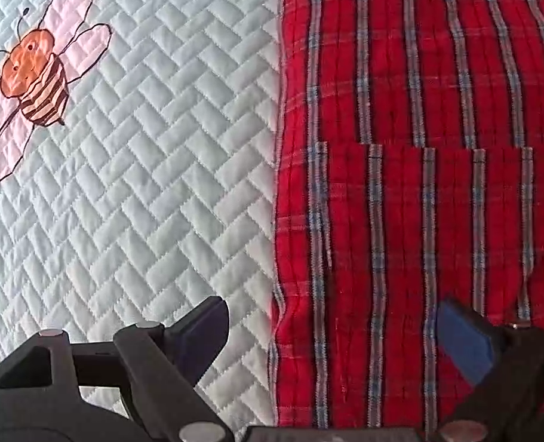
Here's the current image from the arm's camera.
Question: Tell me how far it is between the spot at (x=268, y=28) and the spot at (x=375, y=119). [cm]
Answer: roughly 10.2 centimetres

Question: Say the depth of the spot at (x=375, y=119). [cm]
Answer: Depth: 22.2 centimetres.

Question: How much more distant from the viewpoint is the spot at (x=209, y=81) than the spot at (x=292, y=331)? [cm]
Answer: Estimated 5.1 centimetres.

